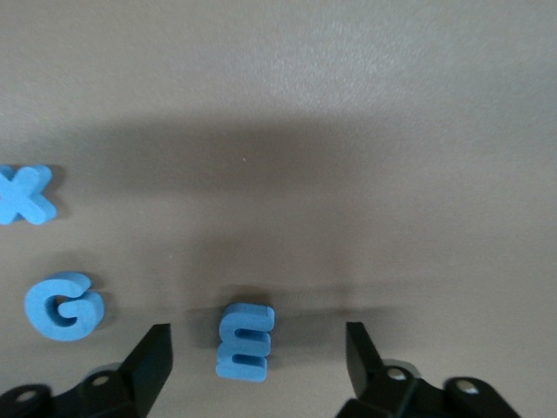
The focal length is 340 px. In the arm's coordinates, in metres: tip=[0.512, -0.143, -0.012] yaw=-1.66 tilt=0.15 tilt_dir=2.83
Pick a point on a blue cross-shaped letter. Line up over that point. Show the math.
Blue cross-shaped letter: pixel (22, 200)
Going straight down, the gripper lands at: (258, 333)
Gap right in the image ≈ -0.092 m
Gap up in the image ≈ 0.070 m
Image right, in the arm's axes = (cos(yaw), sin(yaw)) = (cos(-1.66), sin(-1.66)) = (-0.089, -0.996)
Image up, in the arm's axes = (-sin(yaw), cos(yaw)) = (0.996, -0.089)
Move = gap right × image right + gap up × image up = -0.092 × (-0.089, -0.996) + 0.070 × (0.996, -0.089) = (0.078, 0.085) m
Goal = tip + move = (0.512, -0.143) + (0.078, 0.085) = (0.590, -0.058) m
Length of the move = √(0.078² + 0.085²) = 0.115 m
Already lined up (within 0.02 m)? 0.115 ≥ 0.02, so no
